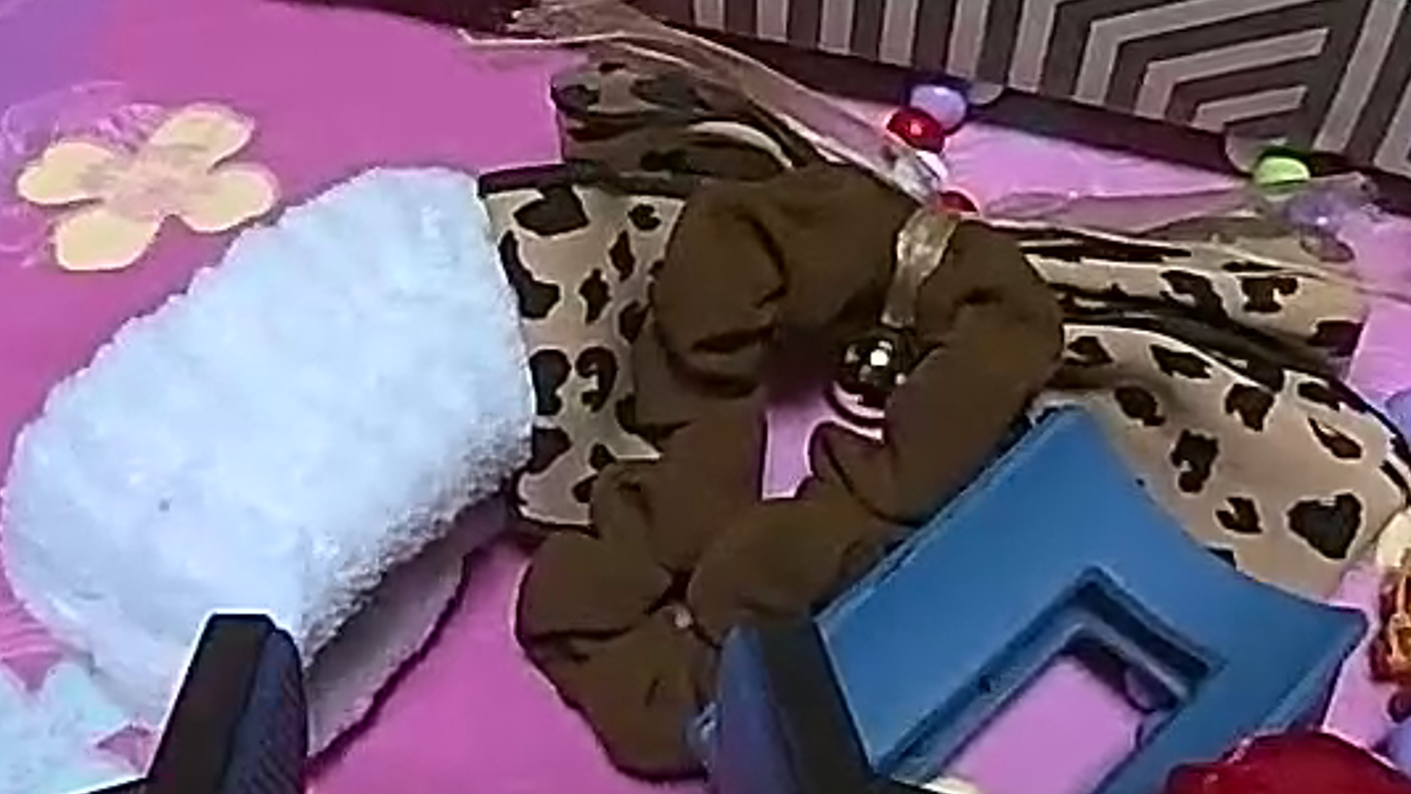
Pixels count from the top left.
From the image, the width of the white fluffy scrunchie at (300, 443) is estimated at 70 millimeters.
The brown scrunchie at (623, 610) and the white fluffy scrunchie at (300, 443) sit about 45 millimeters from each other.
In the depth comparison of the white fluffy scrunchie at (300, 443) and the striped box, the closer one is the white fluffy scrunchie.
